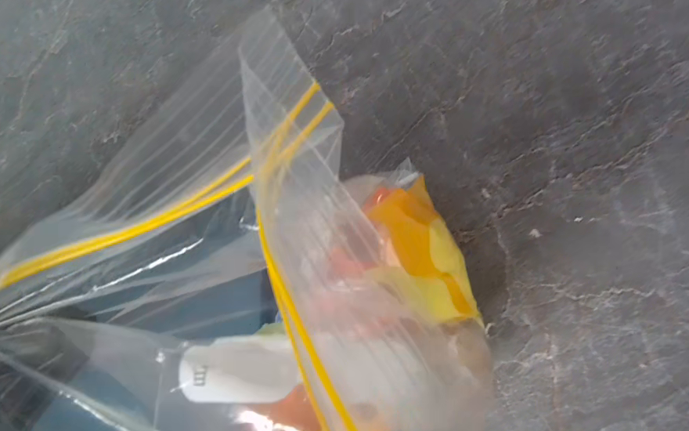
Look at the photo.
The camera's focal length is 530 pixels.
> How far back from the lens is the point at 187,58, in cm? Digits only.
40.3
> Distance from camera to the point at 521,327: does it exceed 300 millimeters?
no
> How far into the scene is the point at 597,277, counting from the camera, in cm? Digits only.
21.3
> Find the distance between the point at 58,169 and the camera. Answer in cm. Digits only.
48.2
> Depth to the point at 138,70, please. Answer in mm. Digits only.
438
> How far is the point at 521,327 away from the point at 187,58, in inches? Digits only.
11.9
